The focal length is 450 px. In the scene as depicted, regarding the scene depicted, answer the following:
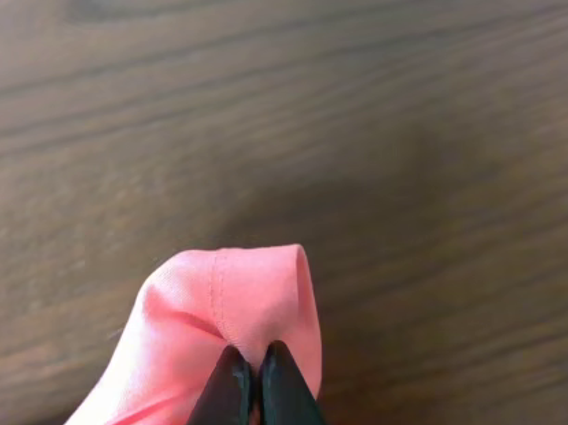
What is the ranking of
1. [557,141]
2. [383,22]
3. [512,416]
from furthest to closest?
[383,22] > [557,141] > [512,416]

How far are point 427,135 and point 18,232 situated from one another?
14.7 cm

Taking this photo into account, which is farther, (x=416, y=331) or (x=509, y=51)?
(x=509, y=51)

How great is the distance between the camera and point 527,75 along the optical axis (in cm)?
15.1

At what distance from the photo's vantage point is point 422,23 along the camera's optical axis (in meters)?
0.162

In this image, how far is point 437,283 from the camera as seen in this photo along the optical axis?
0.440ft

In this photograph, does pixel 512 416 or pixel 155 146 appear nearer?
pixel 512 416

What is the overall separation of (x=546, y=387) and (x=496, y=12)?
12.3cm

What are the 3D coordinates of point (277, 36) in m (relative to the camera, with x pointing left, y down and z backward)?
(0.003, -0.066, -0.167)

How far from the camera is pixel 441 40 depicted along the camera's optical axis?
0.159 metres

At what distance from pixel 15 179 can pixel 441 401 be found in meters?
0.164

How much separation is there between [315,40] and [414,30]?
0.114ft

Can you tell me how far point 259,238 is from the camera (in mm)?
144

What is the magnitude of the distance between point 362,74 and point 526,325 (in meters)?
0.095

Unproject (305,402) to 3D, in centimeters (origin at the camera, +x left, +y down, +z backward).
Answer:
(-0.3, 2.9, -6.8)

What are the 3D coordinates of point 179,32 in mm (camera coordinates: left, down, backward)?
(41, -71, -173)

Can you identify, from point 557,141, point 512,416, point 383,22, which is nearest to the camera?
point 512,416

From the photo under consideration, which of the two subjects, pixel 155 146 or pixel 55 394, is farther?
pixel 155 146

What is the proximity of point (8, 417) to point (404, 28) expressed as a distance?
18.8 cm

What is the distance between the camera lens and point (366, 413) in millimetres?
126

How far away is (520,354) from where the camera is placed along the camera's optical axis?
12.6 centimetres

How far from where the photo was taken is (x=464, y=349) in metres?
0.128

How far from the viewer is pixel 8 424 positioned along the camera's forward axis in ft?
0.443
